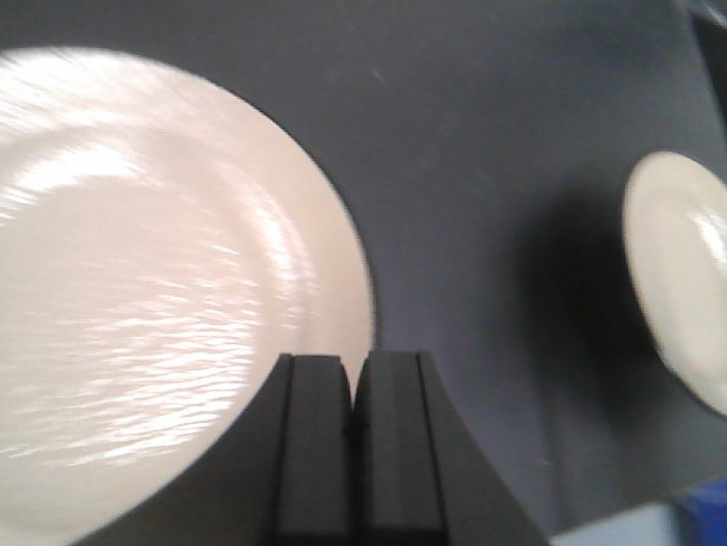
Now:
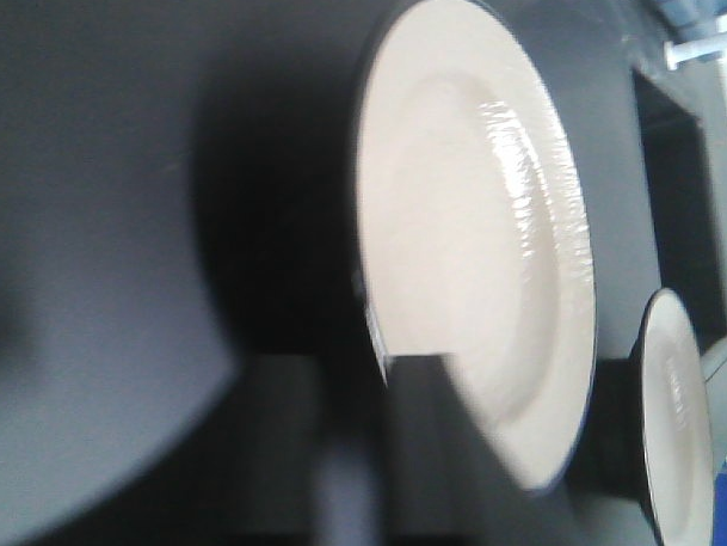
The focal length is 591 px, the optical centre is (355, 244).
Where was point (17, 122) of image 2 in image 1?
out of view
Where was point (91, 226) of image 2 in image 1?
[129, 1]
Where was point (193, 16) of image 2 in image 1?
out of view
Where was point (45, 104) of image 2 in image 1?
out of view
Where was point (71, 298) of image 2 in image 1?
[114, 31]
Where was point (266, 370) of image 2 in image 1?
on the gripper
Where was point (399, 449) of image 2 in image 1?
on the gripper
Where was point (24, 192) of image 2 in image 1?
out of view
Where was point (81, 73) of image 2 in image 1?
out of view
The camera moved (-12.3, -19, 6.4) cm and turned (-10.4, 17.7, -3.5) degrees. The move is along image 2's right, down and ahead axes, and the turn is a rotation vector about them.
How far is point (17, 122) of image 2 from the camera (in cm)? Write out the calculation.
Match in image 1: out of view, so can't triangulate
Estimated depth ≈ 16.7 cm
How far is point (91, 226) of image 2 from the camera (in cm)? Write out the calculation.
Match in image 1: (129, 1)
Lens distortion: small
Corrected for the turn = (129, 1) rotated by (10.4, -17.7, 3.5) degrees = (-137, -231)
Shift in y = -231 - 226 = -457 px
Pixels from centre = -231 - 244 = -475 px
Depth = (focal length × move down - pixels from centre × move ahead) / shift = (591 × (-19) - (-475) × 6.4) / (-457) = (-11229 - (-3040)) / (-457) = -8189 / (-457) = 17.9 cm
